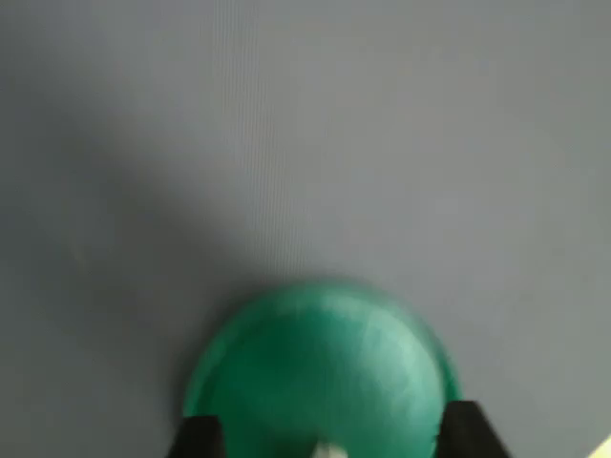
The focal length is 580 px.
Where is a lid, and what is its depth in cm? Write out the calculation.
Location: (321, 359)
Edges: (195, 369), (452, 369)
Apparent size = 452 - 195 = 257 px
True size ≈ 8.7 cm
Depth = focal length · true size / apparent size = 580 · 8.7 / 257 = 19.6 cm
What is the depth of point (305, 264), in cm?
19.2
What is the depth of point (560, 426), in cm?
20.8
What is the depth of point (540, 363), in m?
0.204
